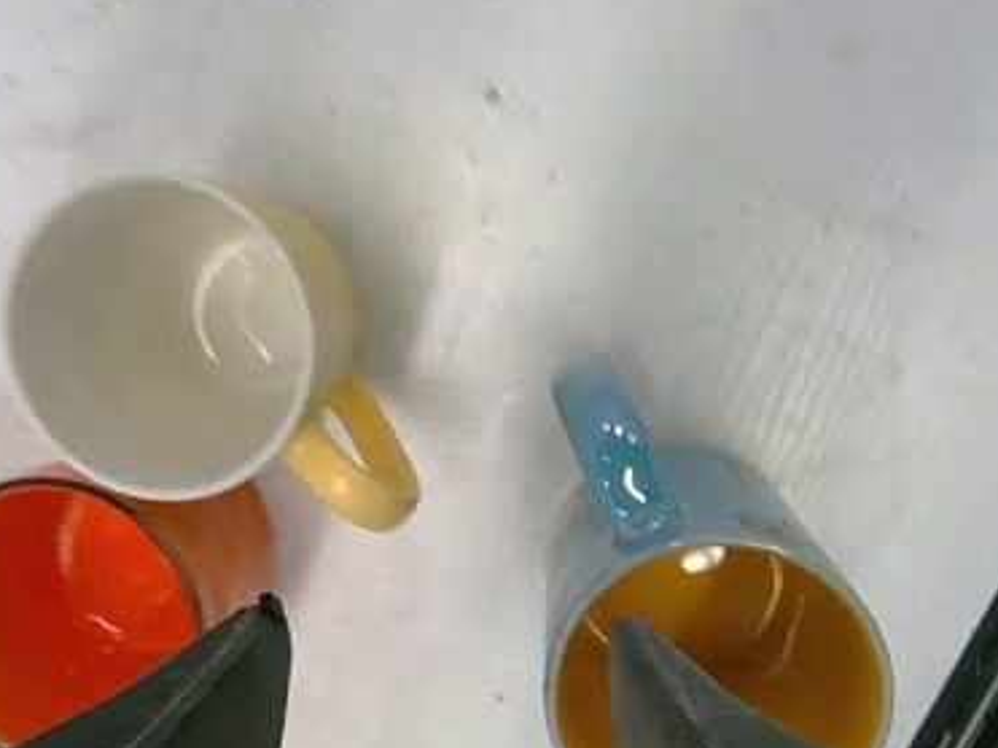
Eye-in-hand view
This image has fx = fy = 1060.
Question: OK, so which way does the orange mug at pixel (60, 585) need to be slid to line up with the gripper, left or right in this view?
A: left B: right
Answer: B

Question: Name the horizontal direction in the image that the yellow mug at pixel (178, 329) should be moved to align with the gripper.
A: right B: left
Answer: A

Question: To place the orange mug at pixel (60, 585) at the yellow mug at pixel (178, 329), would a person move it down or up in the picture?
A: up B: down
Answer: A

